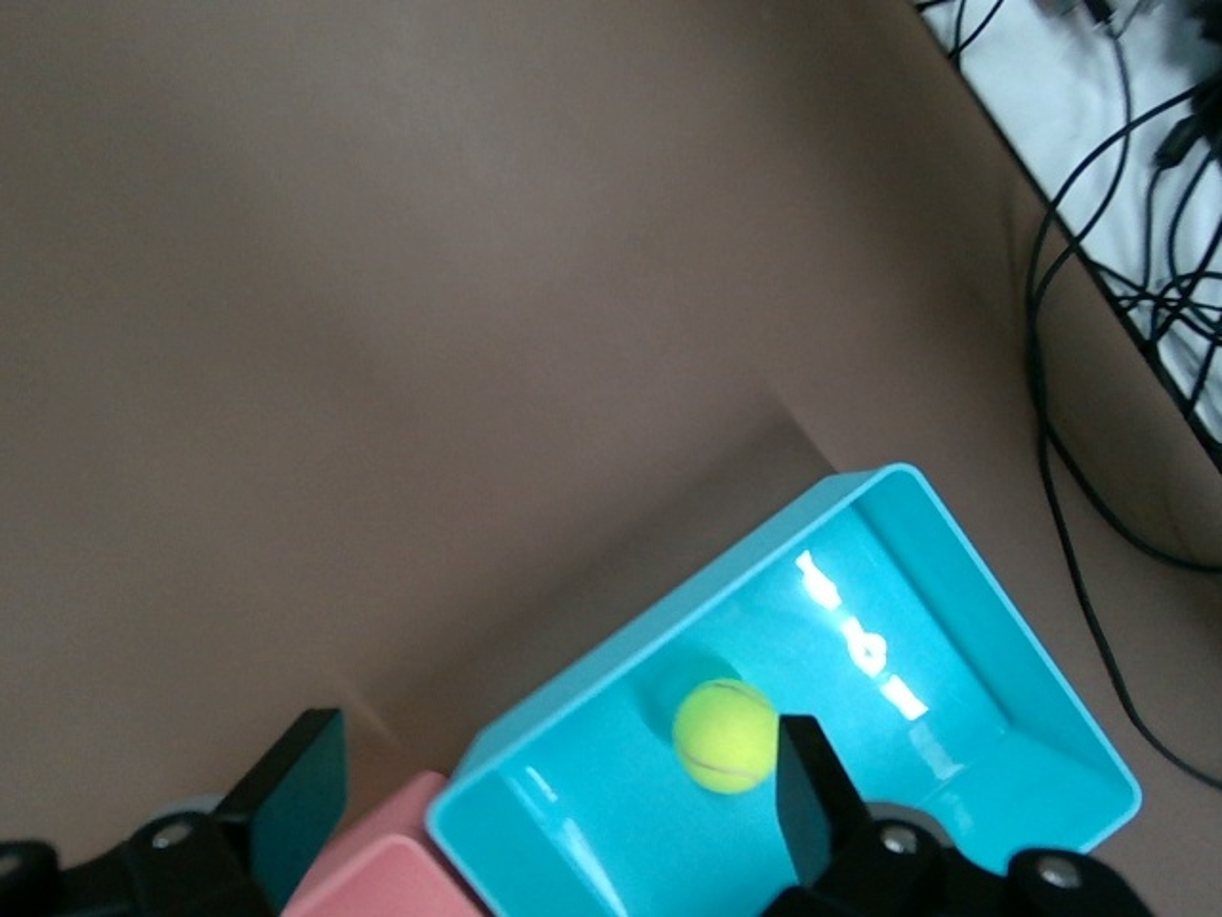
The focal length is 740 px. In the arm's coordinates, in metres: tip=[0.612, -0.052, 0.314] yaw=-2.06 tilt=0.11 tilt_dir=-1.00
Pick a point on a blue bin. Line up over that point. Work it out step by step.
Blue bin: at (860, 610)
Spot straight below the gripper: (569, 542)
Error right in the image ≈ 0.193 m
Error up in the image ≈ -0.049 m
Image right, in the arm's axes = (cos(yaw), sin(yaw)) = (cos(-2.06), sin(-2.06)) = (-0.470, -0.883)
Image up, in the arm's axes = (-sin(yaw), cos(yaw)) = (0.883, -0.470)
Move = error right × image right + error up × image up = 0.193 × (-0.470, -0.883) + (-0.049) × (0.883, -0.470) = (-0.134, -0.147) m
Goal = tip + move = (0.612, -0.052) + (-0.134, -0.147) = (0.478, -0.199) m
Distance to move = √((-0.134)² + (-0.147)²) = 0.199 m
Lined up already (within 0.02 m)? 0.199 ≥ 0.02, so no
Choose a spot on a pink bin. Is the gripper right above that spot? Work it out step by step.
Pink bin: at (379, 870)
Spot straight below the gripper: (569, 542)
Error right in the image ≈ -0.104 m
Error up in the image ≈ -0.161 m
Image right, in the arm's axes = (cos(yaw), sin(yaw)) = (cos(-2.06), sin(-2.06)) = (-0.470, -0.883)
Image up, in the arm's axes = (-sin(yaw), cos(yaw)) = (0.883, -0.470)
Move = error right × image right + error up × image up = -0.104 × (-0.470, -0.883) + (-0.161) × (0.883, -0.470) = (-0.093, 0.168) m
Goal = tip + move = (0.612, -0.052) + (-0.093, 0.168) = (0.519, 0.116) m
Distance to move = √((-0.093)² + 0.168²) = 0.192 m
Lined up (within 0.02 m)? 0.192 ≥ 0.02, so no
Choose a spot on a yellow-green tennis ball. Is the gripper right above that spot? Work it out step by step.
Yellow-green tennis ball: at (722, 721)
Spot straight below the gripper: (569, 542)
Error right in the image ≈ 0.087 m
Error up in the image ≈ -0.097 m
Image right, in the arm's axes = (cos(yaw), sin(yaw)) = (cos(-2.06), sin(-2.06)) = (-0.470, -0.883)
Image up, in the arm's axes = (-sin(yaw), cos(yaw)) = (0.883, -0.470)
Move = error right × image right + error up × image up = 0.087 × (-0.470, -0.883) + (-0.097) × (0.883, -0.470) = (-0.127, -0.031) m
Goal = tip + move = (0.612, -0.052) + (-0.127, -0.031) = (0.485, -0.083) m
Distance to move = √((-0.127)² + (-0.031)²) = 0.131 m
Lined up (within 0.02 m)? 0.131 ≥ 0.02, so no
